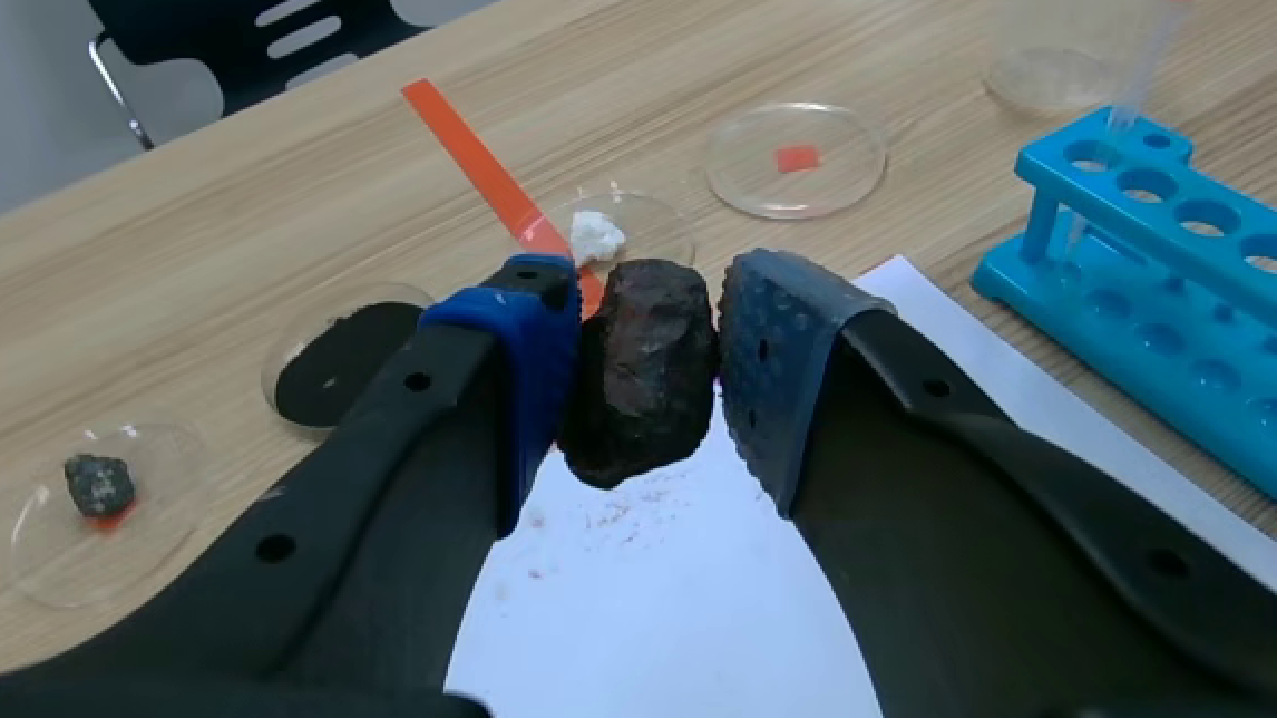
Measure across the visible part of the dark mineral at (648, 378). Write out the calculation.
Real span ≈ 2.2 cm
Opposite edges: (580, 363), (711, 392)
Apparent span = √((711 − 580)² + (392 − 363)²) = 134 px
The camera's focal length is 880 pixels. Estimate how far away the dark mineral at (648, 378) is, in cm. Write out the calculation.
Depth = focal length × real span ÷ apparent span = 880 × 2.2 ÷ 134 = 14.4 cm
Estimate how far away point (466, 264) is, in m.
0.445
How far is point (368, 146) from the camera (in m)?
0.541
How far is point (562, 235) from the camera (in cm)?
44.5
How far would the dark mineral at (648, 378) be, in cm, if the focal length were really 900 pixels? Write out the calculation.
Depth = focal length × real span ÷ apparent span = 900 × 2.2 ÷ 134 = 14.8 cm
